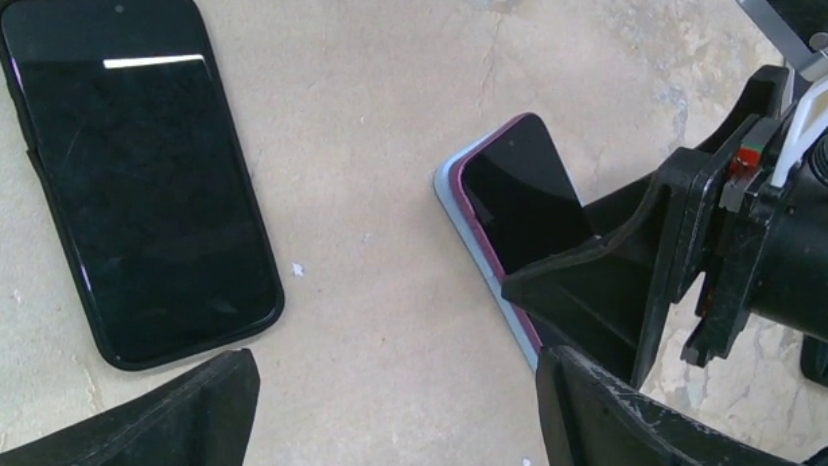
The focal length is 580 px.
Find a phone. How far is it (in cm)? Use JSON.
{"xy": [104, 49], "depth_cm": 22.6}
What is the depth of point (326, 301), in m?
0.273
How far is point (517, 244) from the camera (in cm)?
29.4
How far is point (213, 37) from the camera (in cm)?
25.6
